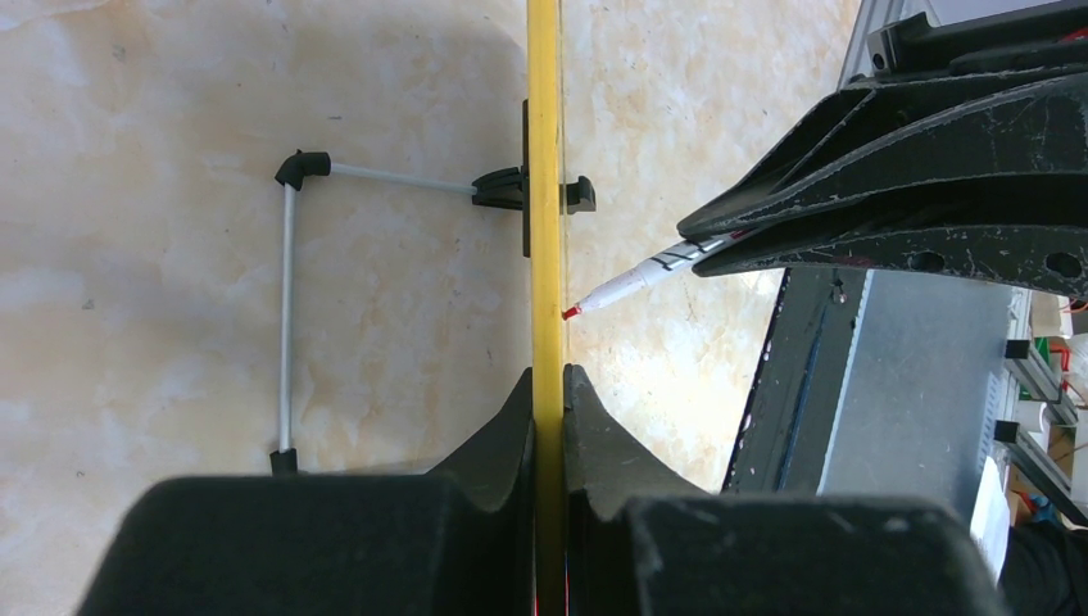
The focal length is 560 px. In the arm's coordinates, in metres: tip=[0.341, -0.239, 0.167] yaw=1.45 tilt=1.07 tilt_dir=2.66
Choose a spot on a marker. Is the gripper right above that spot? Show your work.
Marker: at (685, 253)
Going straight down, the gripper lands at: (385, 369)
Error right in the image ≈ 0.073 m
Error up in the image ≈ 0.046 m
Image right, in the arm's axes = (cos(yaw), sin(yaw)) = (cos(1.45), sin(1.45)) = (0.121, 0.993)
Image up, in the arm's axes = (-sin(yaw), cos(yaw)) = (-0.993, 0.121)
Move = error right × image right + error up × image up = 0.073 × (0.121, 0.993) + 0.046 × (-0.993, 0.121) = (-0.037, 0.078) m
New position = tip + move = (0.341, -0.239) + (-0.037, 0.078) = (0.304, -0.161) m
Length of the move = √((-0.037)² + 0.078²) = 0.086 m
Lined up (within 0.02 m)? 0.086 ≥ 0.02, so no
